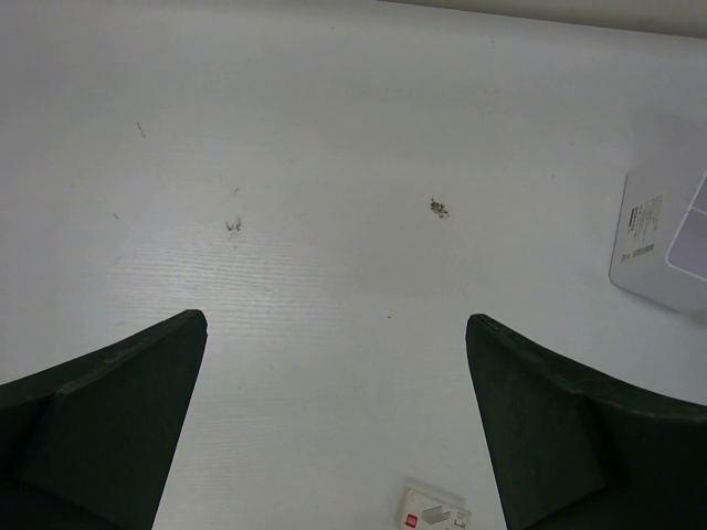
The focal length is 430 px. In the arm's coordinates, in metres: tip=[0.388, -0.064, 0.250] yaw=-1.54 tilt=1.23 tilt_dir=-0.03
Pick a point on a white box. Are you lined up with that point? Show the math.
White box: at (658, 260)
Where the gripper would land if lowered vertically: (295, 381)
Offset right in the image ≈ 0.310 m
Offset up in the image ≈ 0.103 m
Image right, in the arm's axes = (cos(yaw), sin(yaw)) = (cos(-1.54), sin(-1.54)) = (0.031, -1.000)
Image up, in the arm's axes = (-sin(yaw), cos(yaw)) = (1.000, 0.031)
Move = offset right × image right + offset up × image up = 0.310 × (0.031, -1.000) + 0.103 × (1.000, 0.031) = (0.113, -0.307) m
Target = tip + move = (0.388, -0.064) + (0.113, -0.307) = (0.501, -0.371) m
Distance to move = √(0.113² + (-0.307)²) = 0.327 m
Lined up (within 0.02 m)? 0.327 ≥ 0.02, so no
